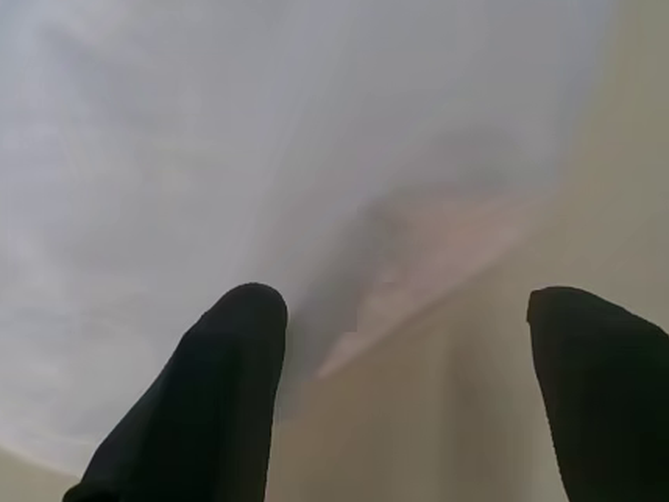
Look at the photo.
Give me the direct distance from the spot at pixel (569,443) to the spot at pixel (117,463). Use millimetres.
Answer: around 57mm
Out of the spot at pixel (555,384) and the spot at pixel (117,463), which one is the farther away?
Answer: the spot at pixel (555,384)
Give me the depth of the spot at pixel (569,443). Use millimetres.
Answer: around 82mm
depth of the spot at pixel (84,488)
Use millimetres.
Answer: around 65mm
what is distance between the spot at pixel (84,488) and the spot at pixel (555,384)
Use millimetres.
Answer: around 62mm
